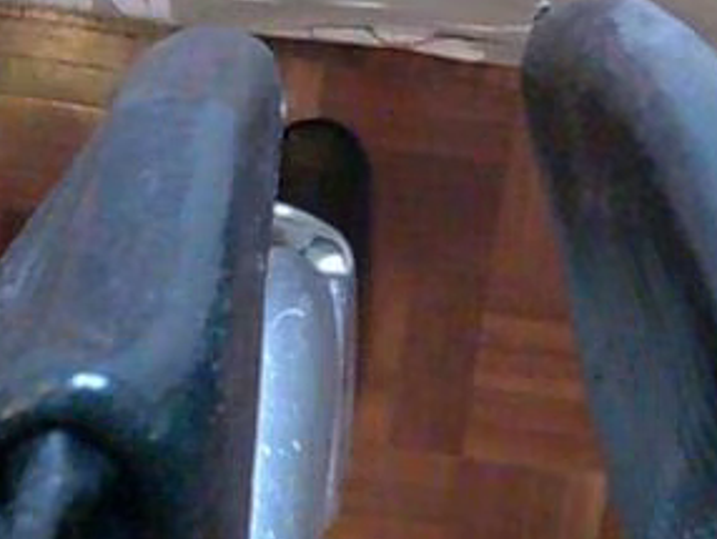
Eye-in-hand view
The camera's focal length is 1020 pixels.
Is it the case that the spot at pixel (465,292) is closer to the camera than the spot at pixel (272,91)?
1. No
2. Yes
1.
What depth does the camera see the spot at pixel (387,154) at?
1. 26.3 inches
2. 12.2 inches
1.
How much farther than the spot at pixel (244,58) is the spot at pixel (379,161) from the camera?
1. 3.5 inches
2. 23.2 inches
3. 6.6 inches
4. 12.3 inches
2.
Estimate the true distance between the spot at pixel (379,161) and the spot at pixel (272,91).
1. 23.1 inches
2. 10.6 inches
1.
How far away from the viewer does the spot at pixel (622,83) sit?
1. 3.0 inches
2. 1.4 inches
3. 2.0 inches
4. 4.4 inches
1.
